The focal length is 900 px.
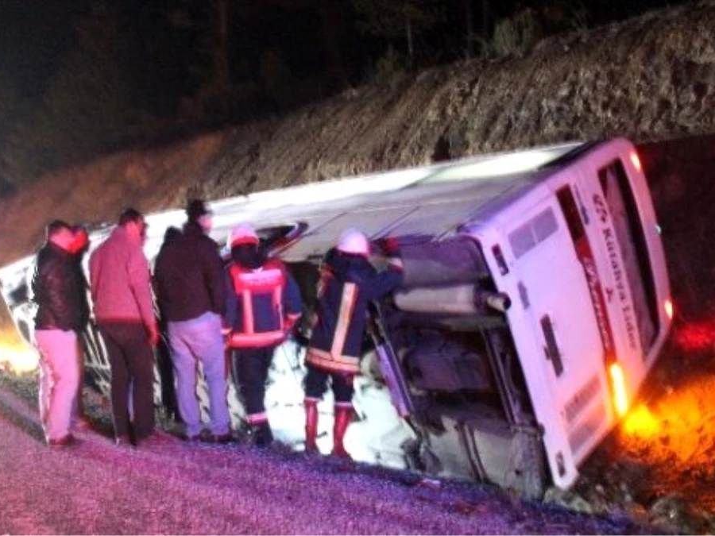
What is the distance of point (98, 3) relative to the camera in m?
33.2

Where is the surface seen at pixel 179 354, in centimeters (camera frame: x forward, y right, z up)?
(692, -136, -66)

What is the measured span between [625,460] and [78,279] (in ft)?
13.8

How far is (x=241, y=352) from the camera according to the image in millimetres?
6746

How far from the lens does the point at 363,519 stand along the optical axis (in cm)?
482

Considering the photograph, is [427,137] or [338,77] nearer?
[427,137]

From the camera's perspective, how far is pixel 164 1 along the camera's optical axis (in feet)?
105

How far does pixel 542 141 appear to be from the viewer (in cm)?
1036

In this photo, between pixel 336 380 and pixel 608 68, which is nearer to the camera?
pixel 336 380

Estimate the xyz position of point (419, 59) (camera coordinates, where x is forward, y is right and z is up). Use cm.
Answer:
(1615, 112, 372)

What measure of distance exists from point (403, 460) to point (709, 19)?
6293 mm

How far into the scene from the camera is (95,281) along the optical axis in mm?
6640

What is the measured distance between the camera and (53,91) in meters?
34.2

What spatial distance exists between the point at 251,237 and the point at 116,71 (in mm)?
27148

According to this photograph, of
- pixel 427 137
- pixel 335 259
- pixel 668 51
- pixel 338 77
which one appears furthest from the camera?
pixel 338 77

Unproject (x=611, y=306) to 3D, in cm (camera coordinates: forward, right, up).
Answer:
(593, 167, -26)

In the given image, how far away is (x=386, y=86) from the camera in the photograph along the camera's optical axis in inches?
608

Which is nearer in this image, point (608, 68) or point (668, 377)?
point (668, 377)

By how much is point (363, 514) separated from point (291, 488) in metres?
0.63

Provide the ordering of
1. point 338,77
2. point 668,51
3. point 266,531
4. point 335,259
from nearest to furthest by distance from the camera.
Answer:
1. point 266,531
2. point 335,259
3. point 668,51
4. point 338,77

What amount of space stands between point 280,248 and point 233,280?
426 mm

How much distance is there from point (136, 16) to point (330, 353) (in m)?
30.5

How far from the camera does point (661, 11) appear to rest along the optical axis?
10.5m
